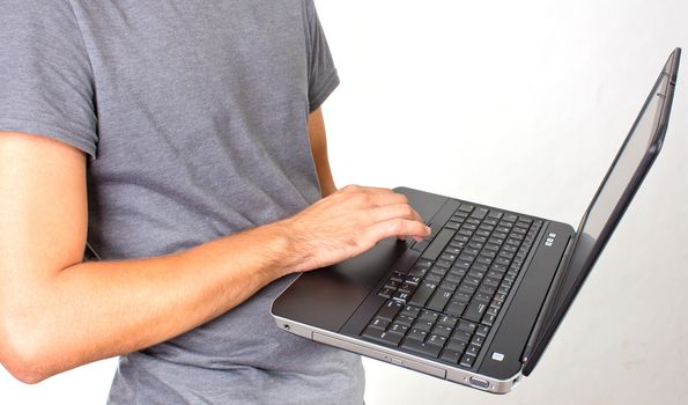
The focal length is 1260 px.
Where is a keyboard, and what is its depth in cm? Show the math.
Position in the image: (453, 286)
Opposite edges: (400, 348), (518, 216)
Apparent size = sqrt((518 - 400)^2 + (348 - 216)^2) = 177 px
Actual size ≈ 19.0 cm
Distance = focal length * actual size / apparent size = 1260 * 19.0 / 177 = 135.3 cm
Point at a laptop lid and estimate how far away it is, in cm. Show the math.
Position in the image: (608, 206)
Opposite edges: (523, 373), (680, 51)
Apparent size = sqrt((680 - 523)^2 + (373 - 51)^2) = 358 px
Actual size ≈ 36.6 cm
Distance = focal length * actual size / apparent size = 1260 * 36.6 / 358 = 128.8 cm
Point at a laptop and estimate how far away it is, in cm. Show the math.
Position in the image: (473, 274)
Opposite edges: (303, 337), (664, 135)
Apparent size = sqrt((664 - 303)^2 + (337 - 135)^2) = 414 px
Actual size ≈ 43.5 cm
Distance = focal length * actual size / apparent size = 1260 * 43.5 / 414 = 132.4 cm
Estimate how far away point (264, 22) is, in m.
1.400
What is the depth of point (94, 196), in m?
1.274
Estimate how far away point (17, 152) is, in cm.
115.9
